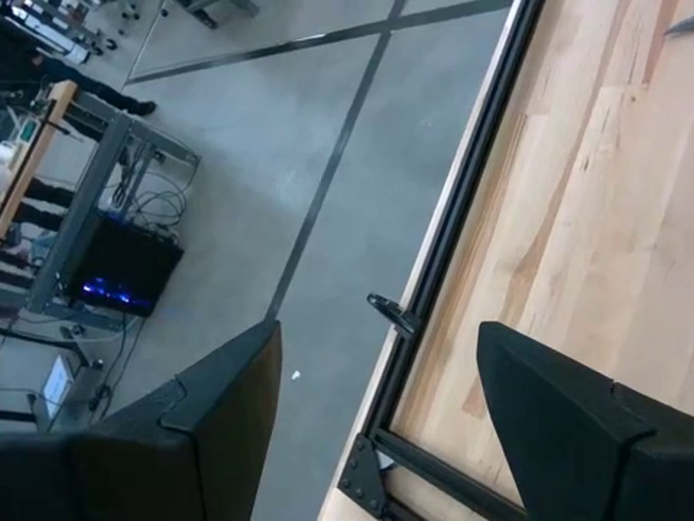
Prompt: From point (x=606, y=271), how far is point (x=693, y=307)? (Unit: centimetres) No need to be exact.
Response: 7 centimeters

Prompt: What is the distance between the camera and point (x=606, y=271)? (Unit: centimetres) No need to be exact.
Response: 41 centimeters

Prompt: How do point (x=308, y=256) and point (x=600, y=405) compare, which is closer to the camera?
Response: point (x=600, y=405)

Prompt: What's the straight distance from point (x=87, y=42) over to point (x=308, y=256)? (Unit: centimetres) No need to be exact.
Response: 459 centimeters

Prompt: Is the separation between point (x=87, y=42) and the camera under 200 centimeters? Write 1 for yes and 0 for no.
Response: 0

Prompt: Which object has the greater depth, point (x=181, y=311) or point (x=693, y=307)?
Response: point (x=181, y=311)

Prompt: What depth does the camera see point (x=373, y=352) at? (Unit: centimetres) No need to be exact.
Response: 158 centimeters

